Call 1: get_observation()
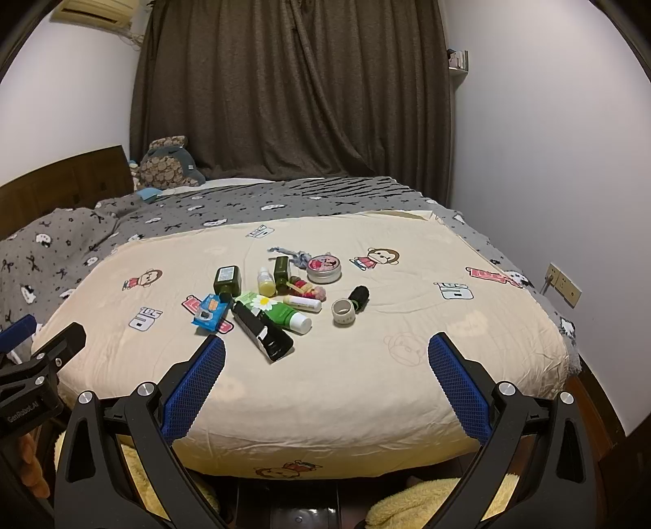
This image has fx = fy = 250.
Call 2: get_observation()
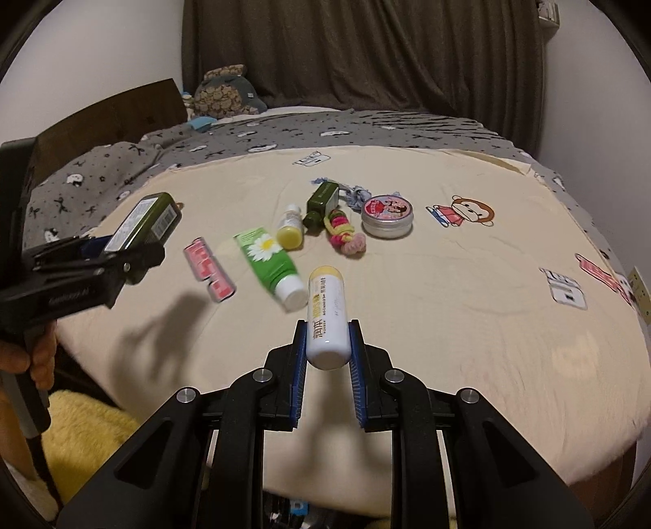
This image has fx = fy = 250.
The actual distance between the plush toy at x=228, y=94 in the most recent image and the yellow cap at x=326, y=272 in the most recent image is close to 1785 millimeters.
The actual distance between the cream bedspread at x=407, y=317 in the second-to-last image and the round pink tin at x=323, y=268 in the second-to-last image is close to 184 millimeters.
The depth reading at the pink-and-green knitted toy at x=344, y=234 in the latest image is 284 millimeters.
